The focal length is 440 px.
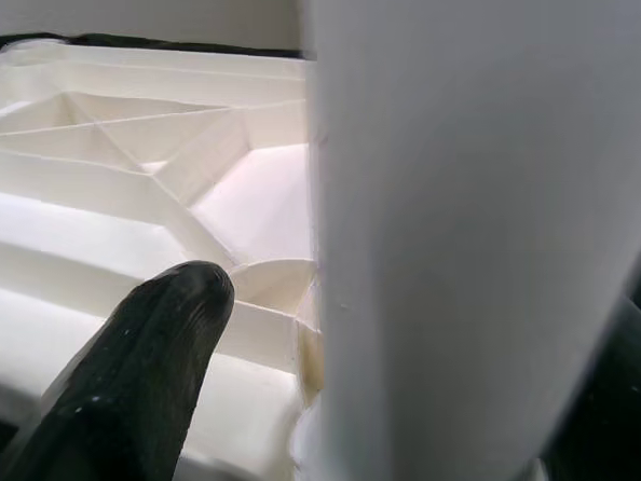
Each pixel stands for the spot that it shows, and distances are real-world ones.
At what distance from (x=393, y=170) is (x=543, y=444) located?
48mm

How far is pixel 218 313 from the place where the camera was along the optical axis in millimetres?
88

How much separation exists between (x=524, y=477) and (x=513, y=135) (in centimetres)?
5.1

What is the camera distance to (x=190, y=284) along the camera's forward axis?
8.1 cm

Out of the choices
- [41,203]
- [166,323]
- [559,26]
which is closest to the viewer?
[559,26]

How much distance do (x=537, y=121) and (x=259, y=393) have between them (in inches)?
4.42

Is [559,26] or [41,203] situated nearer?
[559,26]

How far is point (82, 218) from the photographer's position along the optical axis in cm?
23.2

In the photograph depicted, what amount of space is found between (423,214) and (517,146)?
0.014 metres

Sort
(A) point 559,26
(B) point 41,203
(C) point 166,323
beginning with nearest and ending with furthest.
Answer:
(A) point 559,26 → (C) point 166,323 → (B) point 41,203

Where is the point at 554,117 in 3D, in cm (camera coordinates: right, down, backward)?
(2.8, -1.5, -5.1)

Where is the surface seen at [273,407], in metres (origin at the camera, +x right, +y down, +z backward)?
(-0.014, 0.050, -0.131)

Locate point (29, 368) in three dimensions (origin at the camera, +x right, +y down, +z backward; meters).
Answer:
(-0.104, 0.046, -0.156)

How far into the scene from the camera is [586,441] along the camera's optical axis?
0.211 feet

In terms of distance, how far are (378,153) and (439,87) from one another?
0.012 meters

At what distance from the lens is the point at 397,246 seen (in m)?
0.063

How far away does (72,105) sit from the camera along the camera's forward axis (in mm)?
345

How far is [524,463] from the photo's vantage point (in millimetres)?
67

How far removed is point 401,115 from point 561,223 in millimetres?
25

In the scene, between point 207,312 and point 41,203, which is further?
point 41,203

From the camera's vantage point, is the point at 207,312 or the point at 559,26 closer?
the point at 559,26

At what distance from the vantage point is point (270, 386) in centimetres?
13.6

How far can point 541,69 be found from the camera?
0.163ft
